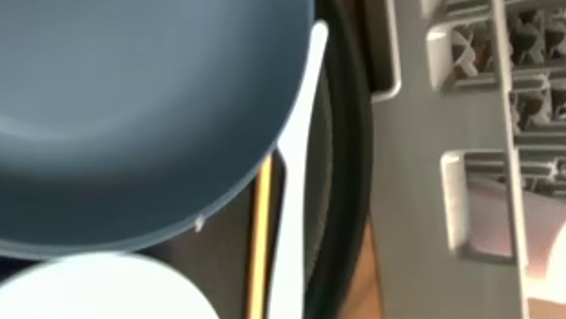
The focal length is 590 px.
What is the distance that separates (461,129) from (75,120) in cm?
19.3

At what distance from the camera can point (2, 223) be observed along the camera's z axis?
204 millimetres

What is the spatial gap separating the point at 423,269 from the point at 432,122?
0.092 meters

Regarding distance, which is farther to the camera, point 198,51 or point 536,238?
point 536,238

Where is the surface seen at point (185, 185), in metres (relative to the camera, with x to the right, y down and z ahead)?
(-0.040, 0.011, 0.252)

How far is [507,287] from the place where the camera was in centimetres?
31.3

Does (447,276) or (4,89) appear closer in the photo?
(4,89)

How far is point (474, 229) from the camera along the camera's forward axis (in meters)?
0.363

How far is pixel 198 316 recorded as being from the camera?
0.800 feet

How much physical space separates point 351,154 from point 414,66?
64mm

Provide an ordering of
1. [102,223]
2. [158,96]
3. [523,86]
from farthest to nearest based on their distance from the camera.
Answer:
[523,86] > [158,96] > [102,223]

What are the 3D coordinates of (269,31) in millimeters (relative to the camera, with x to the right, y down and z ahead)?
(-6, -61, 279)

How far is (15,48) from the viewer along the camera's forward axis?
0.240 meters

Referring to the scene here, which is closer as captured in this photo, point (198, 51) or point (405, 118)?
point (198, 51)

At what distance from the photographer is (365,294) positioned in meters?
0.377

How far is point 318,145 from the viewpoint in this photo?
1.117 ft

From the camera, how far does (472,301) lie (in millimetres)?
331

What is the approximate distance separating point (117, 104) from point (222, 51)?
0.055 m

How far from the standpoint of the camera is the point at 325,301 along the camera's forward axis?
13.16 inches

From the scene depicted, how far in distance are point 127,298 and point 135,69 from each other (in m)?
0.100

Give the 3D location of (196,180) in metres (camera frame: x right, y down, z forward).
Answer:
(-0.036, 0.009, 0.255)

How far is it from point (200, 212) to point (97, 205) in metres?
0.040

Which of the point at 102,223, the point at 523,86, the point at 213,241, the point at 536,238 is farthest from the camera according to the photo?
the point at 523,86
